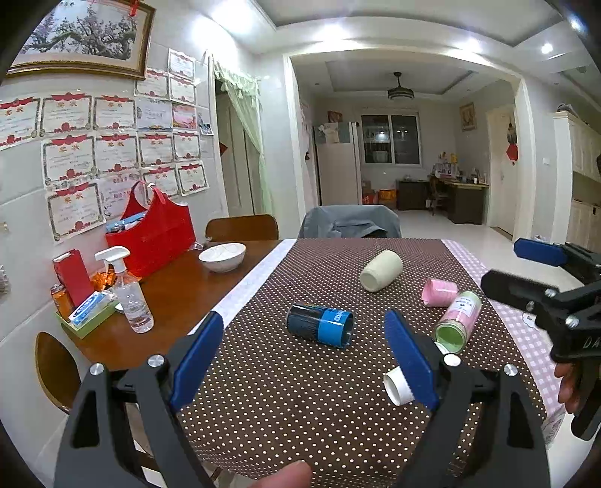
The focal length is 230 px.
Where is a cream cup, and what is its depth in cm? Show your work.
Location: (381, 276)
Edge pixels: (370, 260), (391, 283)
Apparent span = √((391 − 370)² + (283 − 260)²) = 31 px
True span ≈ 7.6 cm
Depth = focal length × true span / apparent span = 230 × 7.6 / 31 = 56.4 cm
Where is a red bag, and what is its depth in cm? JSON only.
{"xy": [151, 233], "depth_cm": 78.0}
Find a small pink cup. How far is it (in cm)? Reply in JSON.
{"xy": [439, 293], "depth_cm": 41.8}
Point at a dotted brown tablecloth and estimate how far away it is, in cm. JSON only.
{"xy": [300, 393], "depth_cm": 29.4}
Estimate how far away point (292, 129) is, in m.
2.286
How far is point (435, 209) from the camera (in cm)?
417.9
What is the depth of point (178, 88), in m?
1.026
